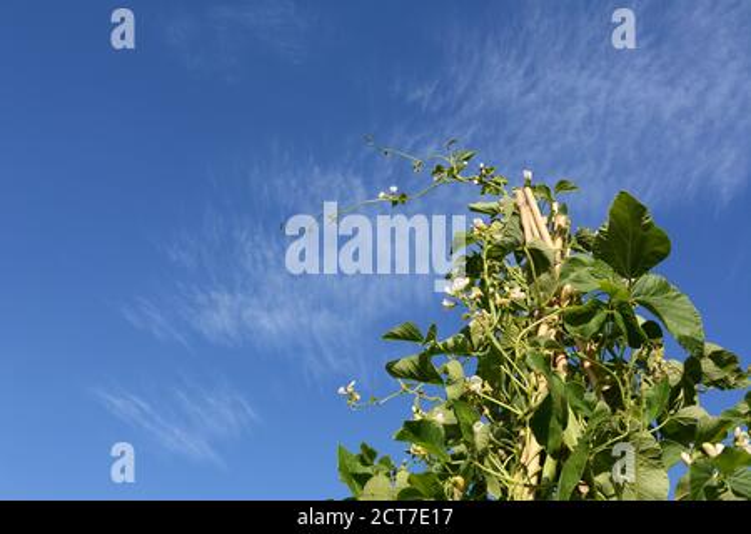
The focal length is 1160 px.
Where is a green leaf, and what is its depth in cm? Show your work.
Location: (631, 239)
Endpoints: (618, 194), (641, 274)
Span in the image = sqrt((641 - 618)^2 + (274 - 194)^2) = 83 px
True span: about 12.0 cm
Depth = focal length * true span / span in the image = 1160 * 12.0 / 83 = 167.7 cm
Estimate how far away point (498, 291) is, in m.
1.934
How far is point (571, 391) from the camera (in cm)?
165.9
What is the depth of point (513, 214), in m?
2.056
